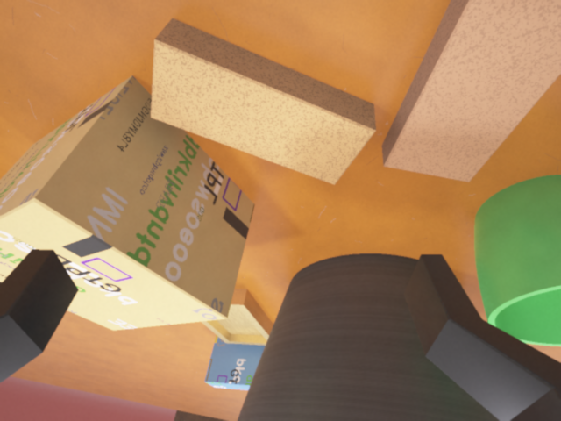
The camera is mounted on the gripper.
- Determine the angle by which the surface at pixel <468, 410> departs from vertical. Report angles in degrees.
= 12
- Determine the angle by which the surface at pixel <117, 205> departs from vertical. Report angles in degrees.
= 0
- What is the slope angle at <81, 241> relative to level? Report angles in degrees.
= 0
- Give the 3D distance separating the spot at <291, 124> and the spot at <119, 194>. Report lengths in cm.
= 8
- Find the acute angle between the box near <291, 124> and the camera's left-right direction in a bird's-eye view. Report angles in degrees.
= 20
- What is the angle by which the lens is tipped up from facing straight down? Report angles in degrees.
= 52
